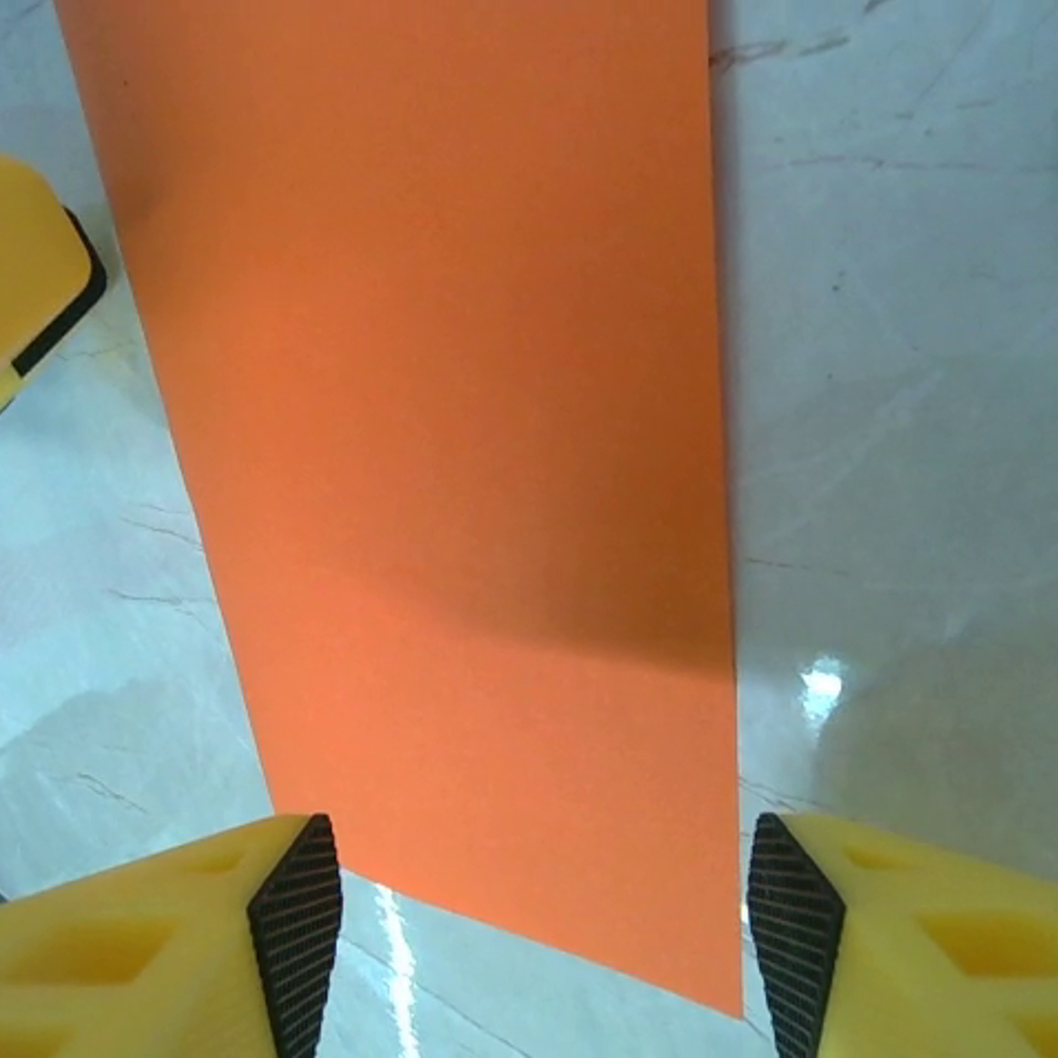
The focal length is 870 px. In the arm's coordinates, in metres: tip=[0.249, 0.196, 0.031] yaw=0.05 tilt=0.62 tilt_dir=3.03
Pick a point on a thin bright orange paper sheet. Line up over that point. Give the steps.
Thin bright orange paper sheet: at (415, 222)
Going straight down, the gripper lands at: (645, 753)
Offset right in the picture ~ -0.032 m
Offset up in the picture ~ 0.064 m
Picture right, in the arm's axes = (cos(yaw), sin(yaw)) = (cos(0.05), sin(0.05)) = (0.999, 0.050)
Picture up, in the arm's axes = (-sin(yaw), cos(yaw)) = (-0.050, 0.999)
Move = offset right * picture right + offset up * picture up = -0.032 * (0.999, 0.050) + 0.064 * (-0.050, 0.999) = (-0.035, 0.062) m
Target = tip + move = (0.249, 0.196) + (-0.035, 0.062) = (0.214, 0.258) m
Length of the move = sqrt((-0.035)**2 + 0.062**2) = 0.071 m
Lined up already (within 0.02 m)? 0.071 >= 0.02, so no
